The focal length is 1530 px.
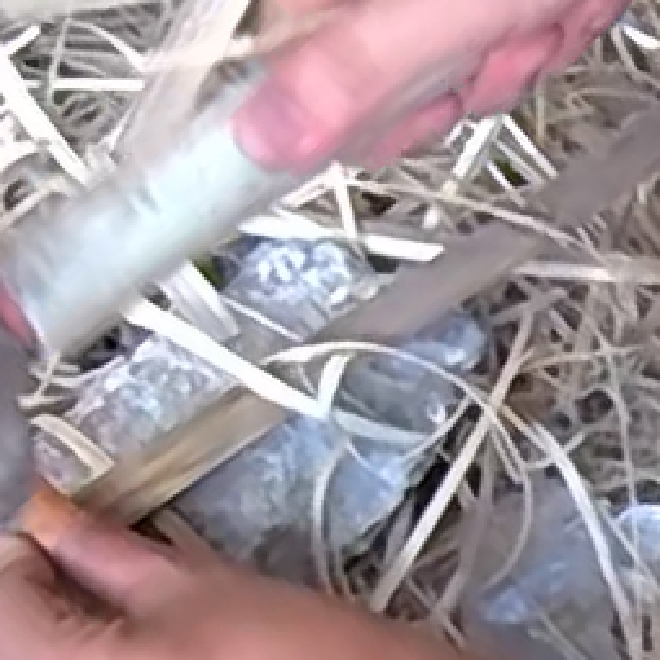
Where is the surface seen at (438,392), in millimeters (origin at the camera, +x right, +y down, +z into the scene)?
(32, 18, 464)

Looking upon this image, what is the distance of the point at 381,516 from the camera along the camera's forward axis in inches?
18.00

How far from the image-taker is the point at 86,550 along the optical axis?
374 mm

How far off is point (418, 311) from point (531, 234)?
0.146 feet

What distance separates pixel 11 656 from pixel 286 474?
0.395 feet

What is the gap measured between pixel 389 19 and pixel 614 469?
0.848 feet

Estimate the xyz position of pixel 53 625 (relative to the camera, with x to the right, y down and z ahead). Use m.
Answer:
(-0.061, 0.065, 0.340)

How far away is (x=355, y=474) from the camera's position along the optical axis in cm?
45.4

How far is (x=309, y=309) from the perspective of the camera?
0.47 m

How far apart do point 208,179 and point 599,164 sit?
21.8cm

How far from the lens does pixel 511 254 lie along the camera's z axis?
0.46 meters

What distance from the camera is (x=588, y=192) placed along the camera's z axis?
480 mm

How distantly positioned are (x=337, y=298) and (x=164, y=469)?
8.8 centimetres

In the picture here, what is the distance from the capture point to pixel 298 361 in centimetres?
43.4

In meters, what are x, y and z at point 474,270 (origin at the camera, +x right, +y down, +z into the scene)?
(0.043, -0.018, 0.463)

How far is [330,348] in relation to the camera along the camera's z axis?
1.427ft

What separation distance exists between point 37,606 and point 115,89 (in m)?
0.23

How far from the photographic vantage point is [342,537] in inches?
17.68
